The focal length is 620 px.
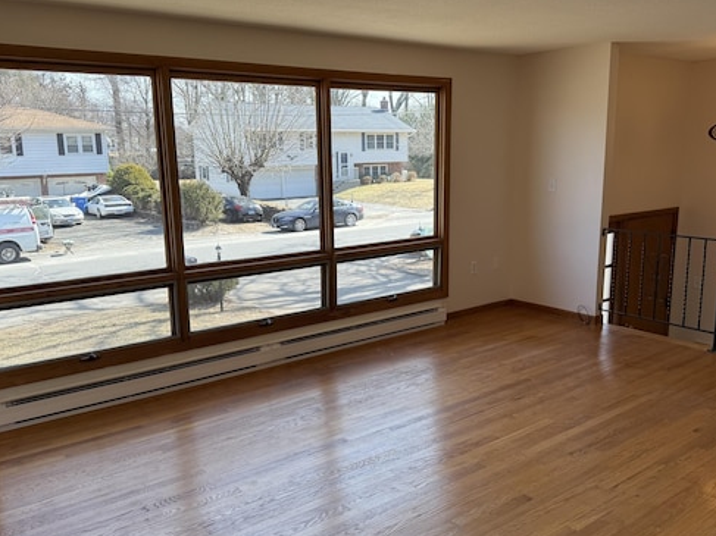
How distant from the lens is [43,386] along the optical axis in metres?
3.86

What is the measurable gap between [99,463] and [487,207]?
4090 millimetres

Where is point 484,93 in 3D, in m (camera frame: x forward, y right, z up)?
(5.78, 1.18, 1.62)

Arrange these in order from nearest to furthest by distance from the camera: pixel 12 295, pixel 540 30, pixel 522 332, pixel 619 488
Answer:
pixel 619 488 < pixel 12 295 < pixel 540 30 < pixel 522 332

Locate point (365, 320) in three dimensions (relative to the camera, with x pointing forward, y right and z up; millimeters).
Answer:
(5270, 65, -448)

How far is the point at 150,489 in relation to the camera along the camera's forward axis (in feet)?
10.1

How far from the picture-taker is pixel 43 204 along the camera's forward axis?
3792mm

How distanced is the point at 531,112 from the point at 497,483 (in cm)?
397

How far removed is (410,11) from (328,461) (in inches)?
105

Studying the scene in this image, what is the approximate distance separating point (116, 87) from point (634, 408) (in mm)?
3793

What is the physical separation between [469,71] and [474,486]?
3900mm

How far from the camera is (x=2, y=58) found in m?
3.50

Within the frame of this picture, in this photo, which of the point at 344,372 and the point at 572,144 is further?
the point at 572,144

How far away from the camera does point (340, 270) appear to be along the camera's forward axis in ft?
16.8

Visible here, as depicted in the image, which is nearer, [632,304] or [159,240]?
[159,240]

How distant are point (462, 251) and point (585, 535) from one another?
3.55 m

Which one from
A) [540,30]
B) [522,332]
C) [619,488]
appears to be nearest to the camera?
[619,488]

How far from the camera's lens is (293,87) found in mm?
4677

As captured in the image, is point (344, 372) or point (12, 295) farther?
point (344, 372)

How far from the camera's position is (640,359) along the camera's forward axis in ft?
15.5

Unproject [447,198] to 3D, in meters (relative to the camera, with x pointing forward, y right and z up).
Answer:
(5.64, 0.81, 0.63)

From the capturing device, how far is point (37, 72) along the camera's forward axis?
3669 millimetres

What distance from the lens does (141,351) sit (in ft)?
13.7
